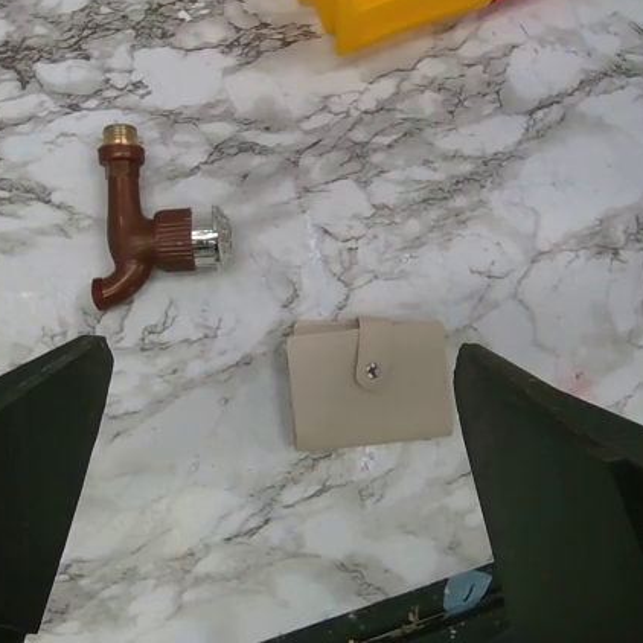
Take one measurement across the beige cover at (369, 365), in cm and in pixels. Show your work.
Real span ≈ 7.9 cm
Endpoints: (365, 319), (376, 443)
Span in the image = sqrt((376 - 365)^2 + (443 - 319)^2) = 124 px
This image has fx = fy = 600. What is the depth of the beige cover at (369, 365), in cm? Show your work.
Depth = focal length * real span / span in the image = 600 * 7.9 / 124 = 38.2 cm
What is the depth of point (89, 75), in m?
0.369
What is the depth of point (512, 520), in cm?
10.8
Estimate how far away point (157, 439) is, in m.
0.361
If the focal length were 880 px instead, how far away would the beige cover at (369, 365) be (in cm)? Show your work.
Depth = focal length * real span / span in the image = 880 * 7.9 / 124 = 56.1 cm
